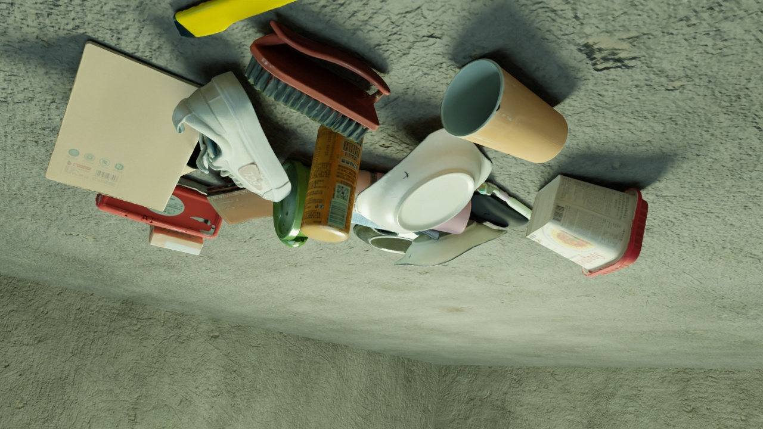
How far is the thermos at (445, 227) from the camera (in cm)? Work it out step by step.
Edges: (356, 189), (470, 212)
Physical size across the view ≈ 16.9 cm
Size in the image = √((470 − 356)² + (212 − 189)²) = 116 px
Focal length ≈ 550 px
Depth = focal length × physical size / size in the image = 550 × 16.9 / 116 = 80.1 cm
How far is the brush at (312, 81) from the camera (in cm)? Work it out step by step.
Edges: (249, 48), (376, 113)
Physical size across the view ≈ 14.2 cm
Size in the image = √((376 − 249)² + (113 − 48)²) = 143 px
Depth = focal length × physical size / size in the image = 550 × 14.2 / 143 = 54.6 cm
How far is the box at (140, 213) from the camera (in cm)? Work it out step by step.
Edges: (97, 194), (221, 224)
Physical size across the view ≈ 21.7 cm
Size in the image = √((221 − 97)² + (224 − 194)²) = 128 px
Depth = focal length × physical size / size in the image = 550 × 21.7 / 128 = 93.2 cm
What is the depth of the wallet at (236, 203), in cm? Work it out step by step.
Edges: (215, 211), (272, 202)
Physical size across the view ≈ 9.6 cm
Size in the image = √((272 − 215)² + (211 − 202)²) = 58 px
Depth = focal length × physical size / size in the image = 550 × 9.6 / 58 = 91.0 cm
